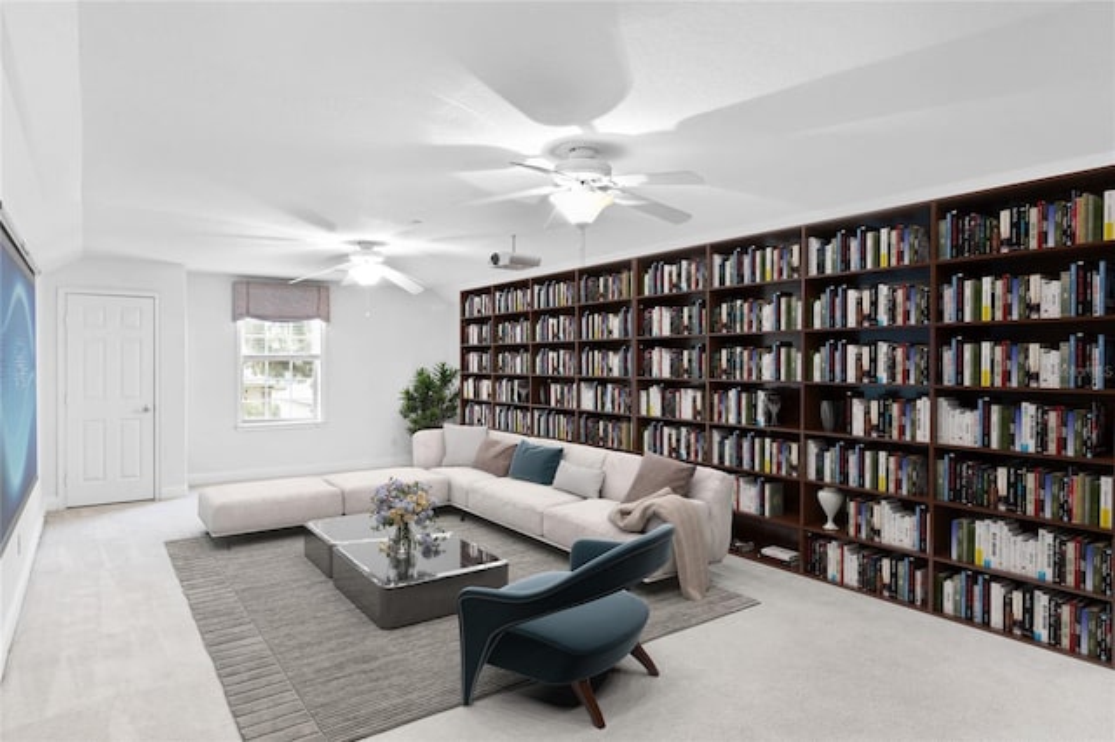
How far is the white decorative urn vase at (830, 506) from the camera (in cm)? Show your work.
Endpoints: (829, 487), (833, 530)
Physical span: about 27.8 cm
Span in pixels = sqrt((833 - 829)^2 + (530 - 487)^2) = 43 px
Focal length: about 670 px
Distance from the camera = focal length * physical span / span in pixels = 670 * 27.8 / 43 = 433.2 cm
